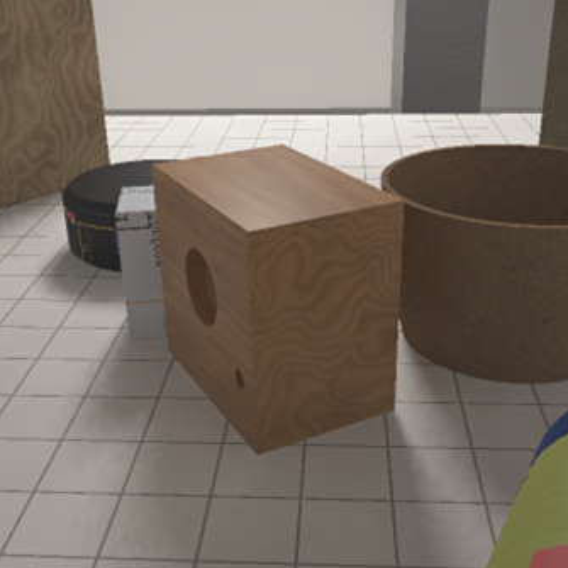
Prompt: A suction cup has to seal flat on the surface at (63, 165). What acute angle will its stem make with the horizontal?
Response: About 0 degrees.

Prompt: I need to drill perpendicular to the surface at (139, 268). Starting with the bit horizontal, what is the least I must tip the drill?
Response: About 0 degrees.

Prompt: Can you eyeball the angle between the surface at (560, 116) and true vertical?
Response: About 0 degrees.

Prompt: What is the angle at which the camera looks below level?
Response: About 24 degrees.

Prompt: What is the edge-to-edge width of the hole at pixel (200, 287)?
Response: About 3 cm.

